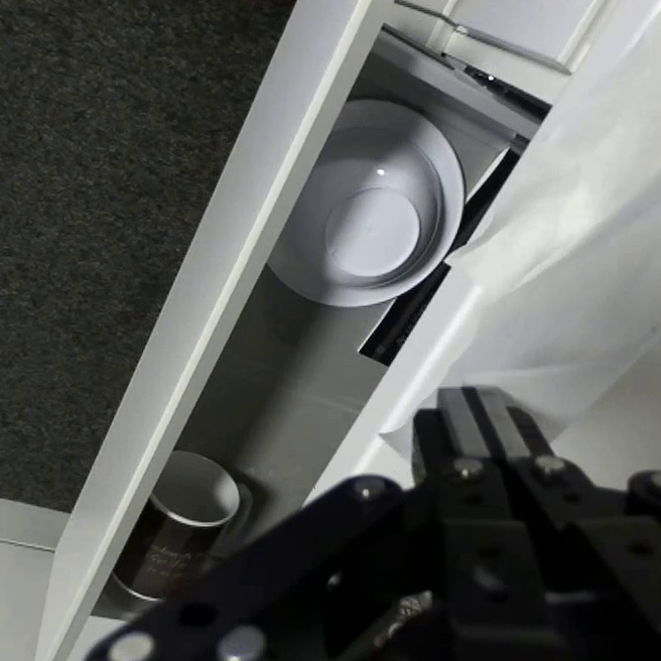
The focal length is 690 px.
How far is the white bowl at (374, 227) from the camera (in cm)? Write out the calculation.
Physical span ≈ 15.9 cm
Opposite edges: (332, 305), (425, 119)
Span in the image = sqrt((425 - 332)^2 + (305 - 119)^2) = 208 px
Depth = focal length * physical span / span in the image = 690 * 15.9 / 208 = 52.7 cm
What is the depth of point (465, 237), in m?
0.53
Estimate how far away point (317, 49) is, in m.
0.38
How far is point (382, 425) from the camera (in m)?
0.40
